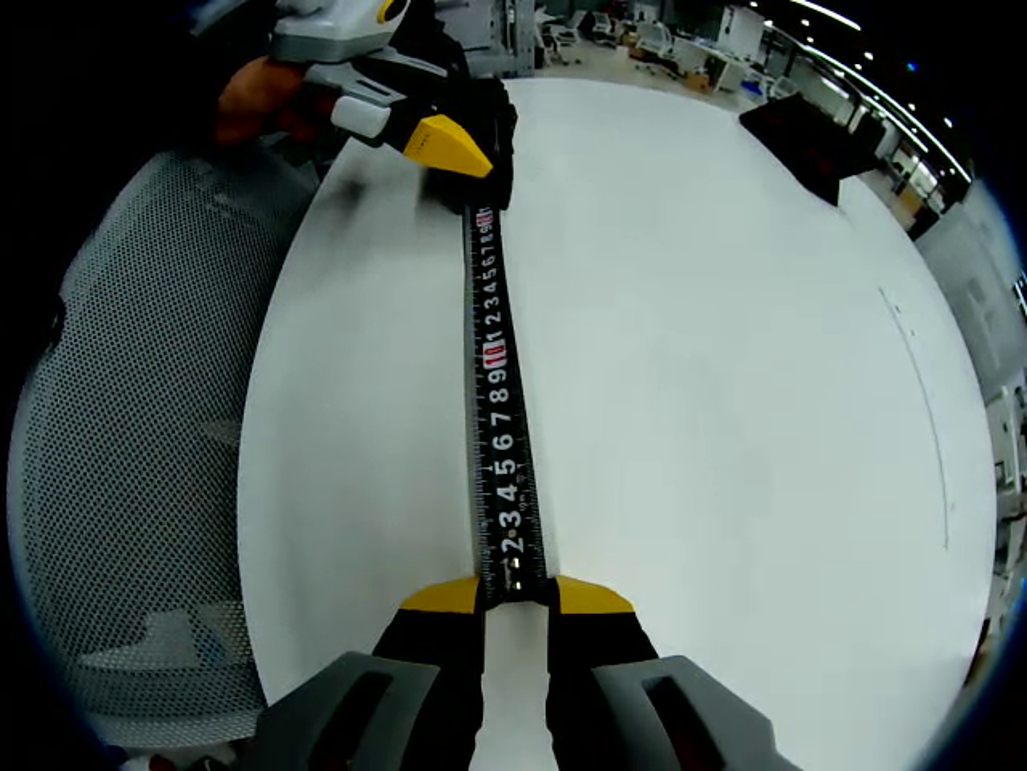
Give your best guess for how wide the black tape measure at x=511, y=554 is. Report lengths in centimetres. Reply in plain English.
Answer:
Around 2.1 cm across.
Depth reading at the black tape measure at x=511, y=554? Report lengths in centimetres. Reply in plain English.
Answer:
That's 11.1 cm.
